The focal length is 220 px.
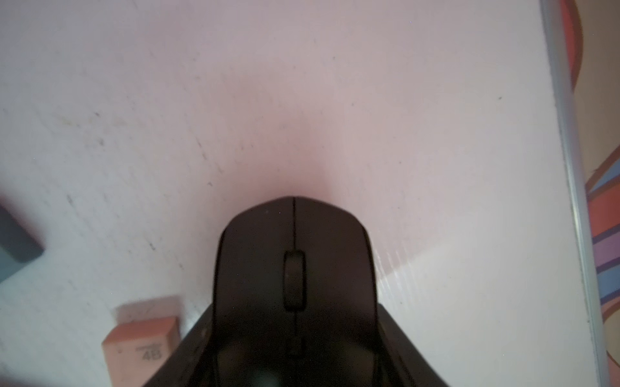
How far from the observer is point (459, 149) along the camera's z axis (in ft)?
0.366

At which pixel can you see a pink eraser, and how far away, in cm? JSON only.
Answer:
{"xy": [144, 344], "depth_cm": 9.5}

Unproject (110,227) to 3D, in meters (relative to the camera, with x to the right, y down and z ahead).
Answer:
(-0.081, 0.013, 0.091)

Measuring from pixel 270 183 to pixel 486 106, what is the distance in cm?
11.6

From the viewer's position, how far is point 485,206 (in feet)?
0.389

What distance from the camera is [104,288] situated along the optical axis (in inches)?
3.74

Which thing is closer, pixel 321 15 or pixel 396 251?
pixel 321 15

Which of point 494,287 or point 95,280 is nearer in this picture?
point 95,280

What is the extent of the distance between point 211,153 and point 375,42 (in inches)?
3.42

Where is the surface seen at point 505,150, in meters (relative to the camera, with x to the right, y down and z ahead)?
(0.108, -0.021, 0.116)

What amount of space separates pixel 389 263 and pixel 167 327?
110mm

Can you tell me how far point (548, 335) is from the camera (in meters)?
0.143

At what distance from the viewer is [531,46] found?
0.364ft

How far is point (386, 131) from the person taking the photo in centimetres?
10.4

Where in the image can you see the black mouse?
[293, 268]

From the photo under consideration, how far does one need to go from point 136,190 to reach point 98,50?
5.1cm

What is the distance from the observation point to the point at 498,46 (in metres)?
0.108

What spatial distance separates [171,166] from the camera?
92 mm

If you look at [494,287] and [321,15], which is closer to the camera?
[321,15]
